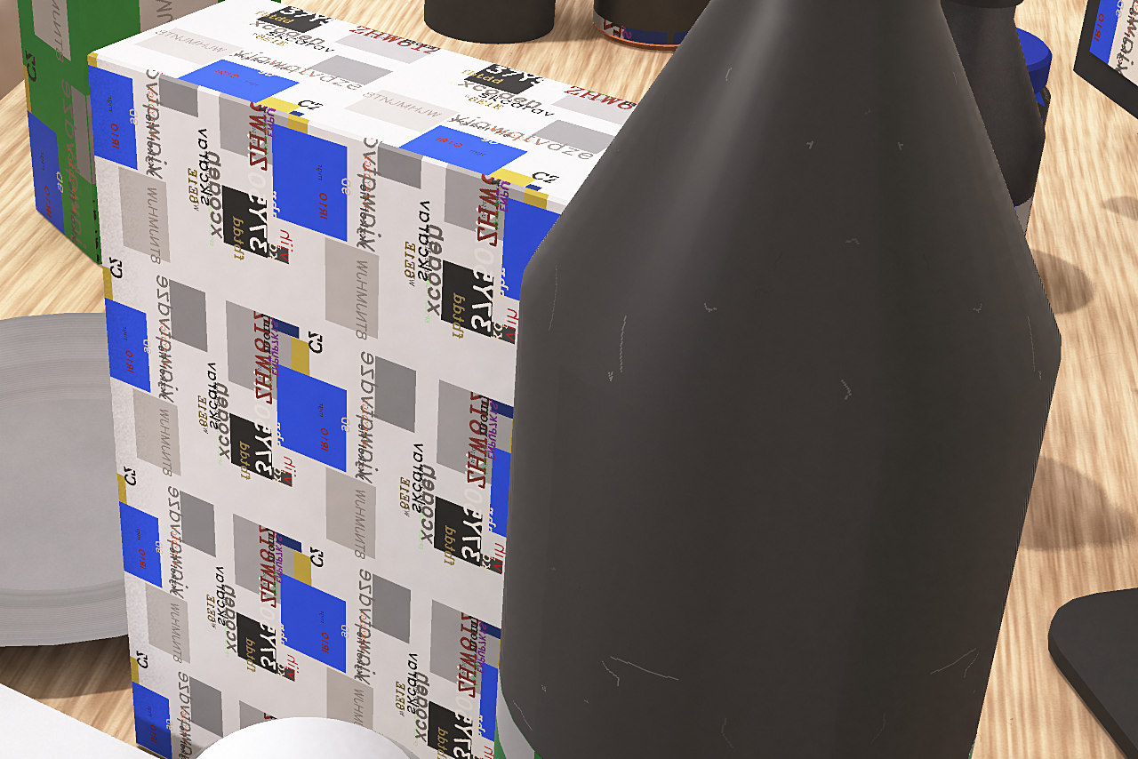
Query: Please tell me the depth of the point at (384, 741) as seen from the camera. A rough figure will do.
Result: 35 centimetres
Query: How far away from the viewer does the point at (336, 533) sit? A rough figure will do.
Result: 46 centimetres
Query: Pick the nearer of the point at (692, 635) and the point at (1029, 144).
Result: the point at (692, 635)
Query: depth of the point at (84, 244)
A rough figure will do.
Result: 80 centimetres
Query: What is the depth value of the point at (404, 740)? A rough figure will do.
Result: 48 centimetres
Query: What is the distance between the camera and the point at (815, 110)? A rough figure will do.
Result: 27 centimetres
